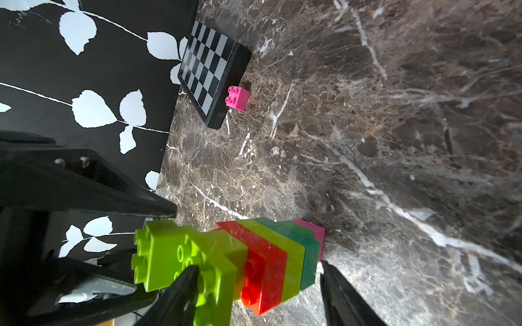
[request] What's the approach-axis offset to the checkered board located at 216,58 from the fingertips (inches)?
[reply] 12.9 inches.
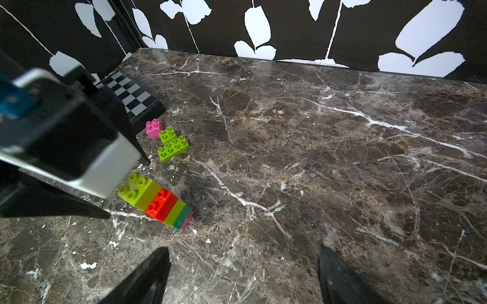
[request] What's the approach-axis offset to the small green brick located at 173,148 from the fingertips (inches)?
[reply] 10.6 inches.
